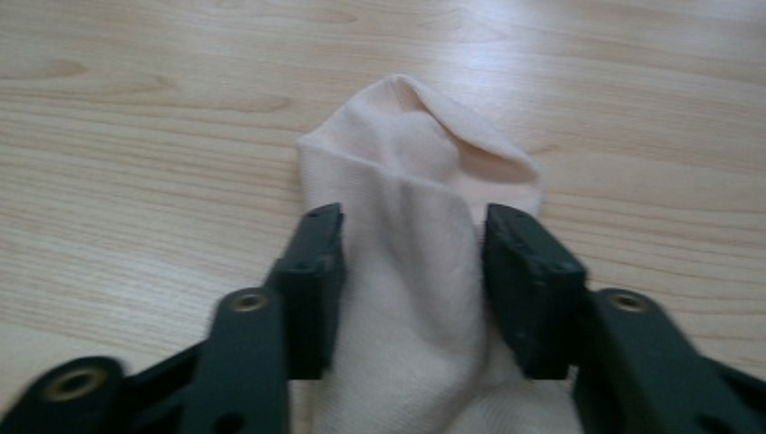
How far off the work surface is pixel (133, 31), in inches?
0.0
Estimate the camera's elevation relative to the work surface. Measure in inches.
4.1
